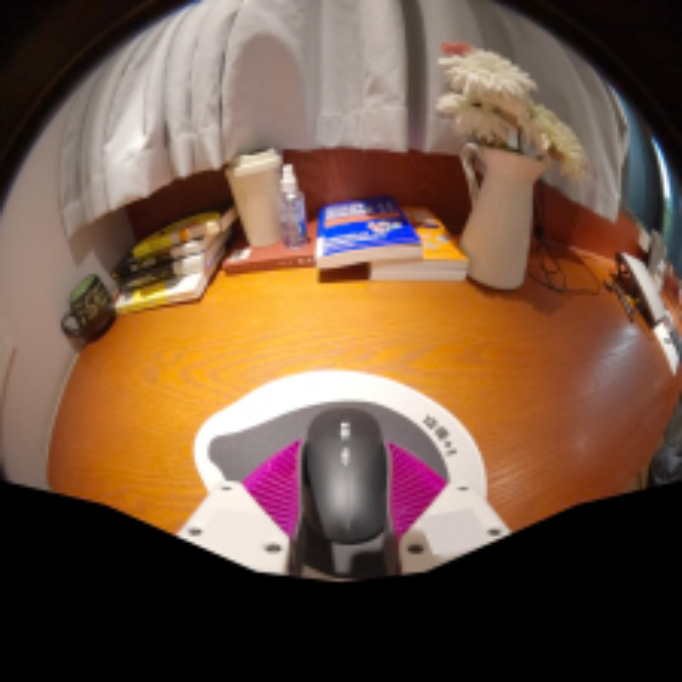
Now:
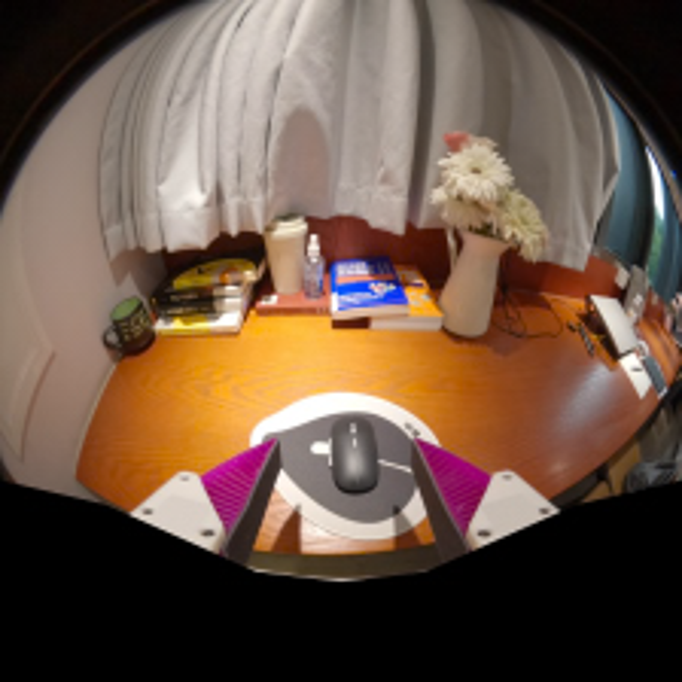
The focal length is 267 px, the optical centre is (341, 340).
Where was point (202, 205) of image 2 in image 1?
[142, 148]
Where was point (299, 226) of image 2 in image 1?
[269, 158]
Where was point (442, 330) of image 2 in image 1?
[468, 280]
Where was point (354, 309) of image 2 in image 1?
[347, 252]
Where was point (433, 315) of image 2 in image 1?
[455, 259]
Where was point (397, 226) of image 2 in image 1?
[396, 141]
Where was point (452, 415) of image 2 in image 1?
[493, 400]
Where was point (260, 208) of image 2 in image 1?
[214, 140]
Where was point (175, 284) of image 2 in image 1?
[135, 252]
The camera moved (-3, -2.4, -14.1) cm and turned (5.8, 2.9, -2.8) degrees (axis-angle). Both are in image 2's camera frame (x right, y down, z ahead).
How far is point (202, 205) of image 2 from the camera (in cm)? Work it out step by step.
Same point in image 1: (142, 148)
Lens distortion: too large to triangulate
Estimated depth ≈ 33.5 cm
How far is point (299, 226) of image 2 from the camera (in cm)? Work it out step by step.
Same point in image 1: (269, 158)
Lens distortion: too large to triangulate
Estimated depth ≈ 48.0 cm
